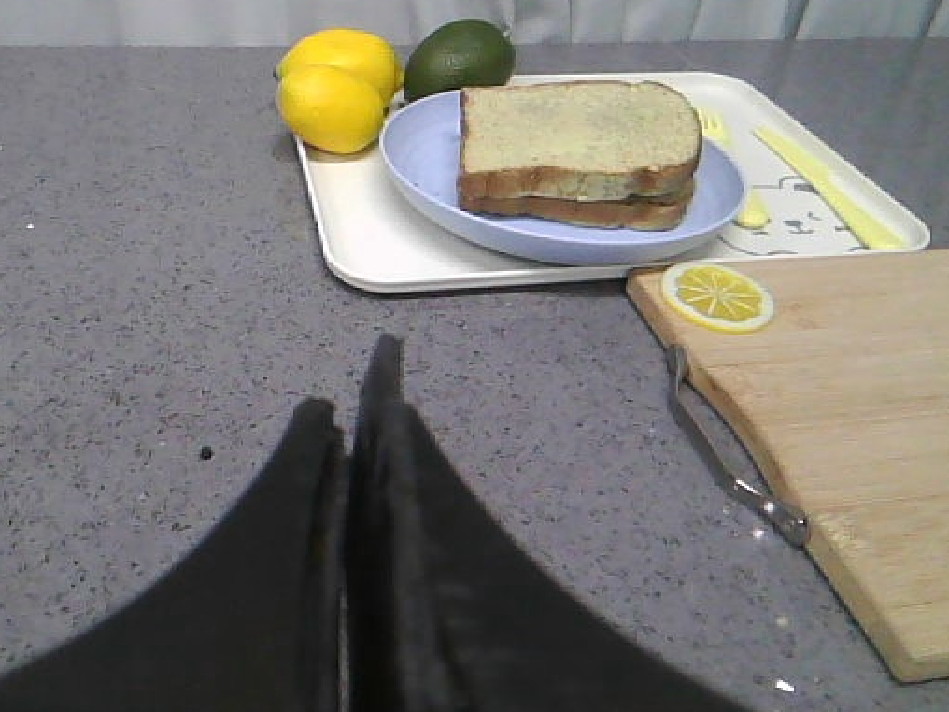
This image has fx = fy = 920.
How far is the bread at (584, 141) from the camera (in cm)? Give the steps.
Real size ≈ 14.1 cm
Opposite edges: (461, 148), (700, 135)
Size in the image = √((700 − 461)² + (148 − 135)²) = 239 px
Depth = focal length × real size / size in the image = 920 × 14.1 / 239 = 54.3 cm
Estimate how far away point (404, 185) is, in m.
0.529
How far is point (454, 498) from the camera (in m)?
0.090
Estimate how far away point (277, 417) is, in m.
0.420
